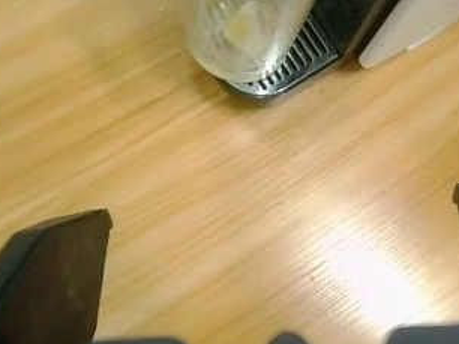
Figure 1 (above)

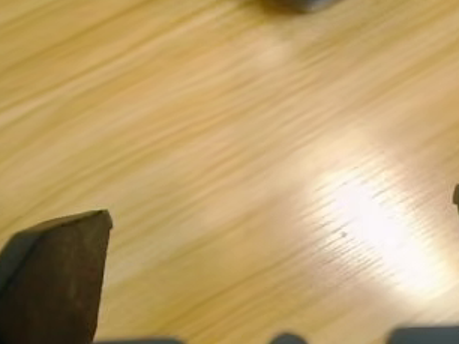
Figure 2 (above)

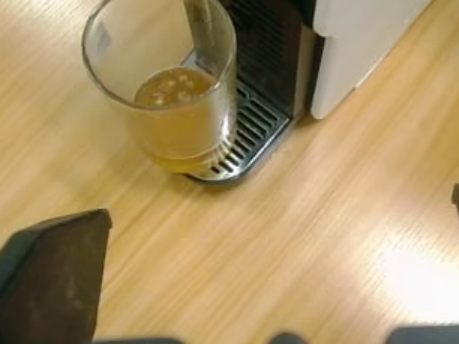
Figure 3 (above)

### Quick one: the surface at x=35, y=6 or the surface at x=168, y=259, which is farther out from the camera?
surface at x=35, y=6

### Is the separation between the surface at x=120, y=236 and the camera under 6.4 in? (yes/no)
no

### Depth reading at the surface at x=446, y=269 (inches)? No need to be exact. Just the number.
11

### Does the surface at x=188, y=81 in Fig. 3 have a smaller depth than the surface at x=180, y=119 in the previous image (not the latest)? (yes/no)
no

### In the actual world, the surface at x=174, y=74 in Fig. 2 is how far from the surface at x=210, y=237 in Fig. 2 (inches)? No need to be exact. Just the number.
3

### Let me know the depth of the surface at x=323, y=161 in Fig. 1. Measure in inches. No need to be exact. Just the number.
12

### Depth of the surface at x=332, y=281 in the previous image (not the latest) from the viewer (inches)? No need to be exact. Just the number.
9

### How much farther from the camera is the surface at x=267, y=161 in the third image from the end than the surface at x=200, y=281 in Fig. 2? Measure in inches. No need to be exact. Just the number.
3

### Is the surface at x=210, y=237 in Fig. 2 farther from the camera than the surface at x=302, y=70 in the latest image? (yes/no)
no

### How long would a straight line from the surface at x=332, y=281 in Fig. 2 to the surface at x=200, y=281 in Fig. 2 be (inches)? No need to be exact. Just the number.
3

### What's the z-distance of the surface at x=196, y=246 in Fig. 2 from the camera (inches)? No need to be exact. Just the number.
9

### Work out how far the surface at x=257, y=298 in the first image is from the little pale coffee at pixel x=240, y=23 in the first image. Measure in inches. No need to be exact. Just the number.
6

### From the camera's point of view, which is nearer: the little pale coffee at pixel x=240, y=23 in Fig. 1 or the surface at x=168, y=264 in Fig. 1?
little pale coffee at pixel x=240, y=23 in Fig. 1

